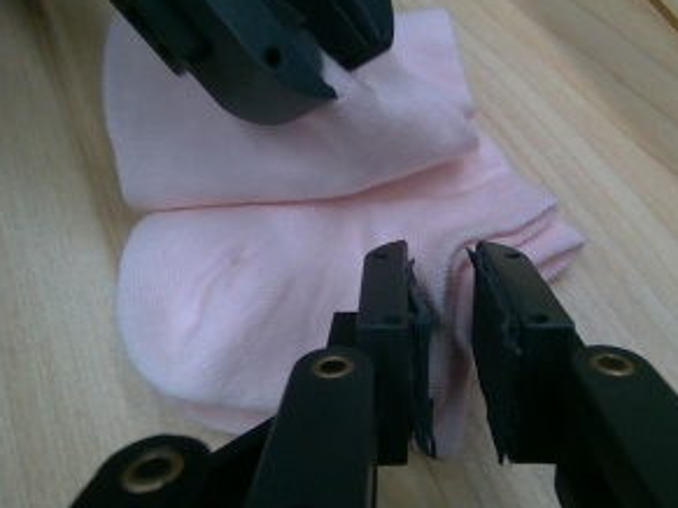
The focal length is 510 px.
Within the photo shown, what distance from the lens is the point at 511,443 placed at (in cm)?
6.9

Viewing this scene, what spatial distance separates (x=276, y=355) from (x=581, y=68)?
0.125m

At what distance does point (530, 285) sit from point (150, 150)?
0.299 feet

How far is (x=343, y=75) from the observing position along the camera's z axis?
9.3 centimetres

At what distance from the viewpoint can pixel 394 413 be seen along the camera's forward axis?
0.068m

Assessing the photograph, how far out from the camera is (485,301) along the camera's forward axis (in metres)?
0.078

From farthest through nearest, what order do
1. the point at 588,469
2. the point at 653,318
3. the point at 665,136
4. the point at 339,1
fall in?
the point at 665,136 → the point at 653,318 → the point at 339,1 → the point at 588,469

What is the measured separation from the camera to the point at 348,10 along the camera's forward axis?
8.6cm

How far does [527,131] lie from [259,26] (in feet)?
0.296

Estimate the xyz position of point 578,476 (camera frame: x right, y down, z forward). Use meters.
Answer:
(0.030, 0.028, 0.060)

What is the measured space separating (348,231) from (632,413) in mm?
68

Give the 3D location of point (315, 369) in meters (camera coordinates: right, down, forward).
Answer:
(-0.003, 0.015, 0.065)

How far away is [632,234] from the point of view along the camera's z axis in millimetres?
123

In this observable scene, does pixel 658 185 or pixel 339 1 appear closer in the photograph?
pixel 339 1

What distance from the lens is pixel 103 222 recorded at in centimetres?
13.4

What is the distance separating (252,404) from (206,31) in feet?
0.208

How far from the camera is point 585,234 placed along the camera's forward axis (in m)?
0.124

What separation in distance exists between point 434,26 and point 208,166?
70mm

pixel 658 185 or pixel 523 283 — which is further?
pixel 658 185

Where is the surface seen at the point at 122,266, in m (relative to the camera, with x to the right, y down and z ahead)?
(-0.043, 0.003, 0.106)

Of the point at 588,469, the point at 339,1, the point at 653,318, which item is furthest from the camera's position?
the point at 653,318

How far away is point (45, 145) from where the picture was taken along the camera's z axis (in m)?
0.146

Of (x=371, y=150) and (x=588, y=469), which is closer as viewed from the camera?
(x=588, y=469)
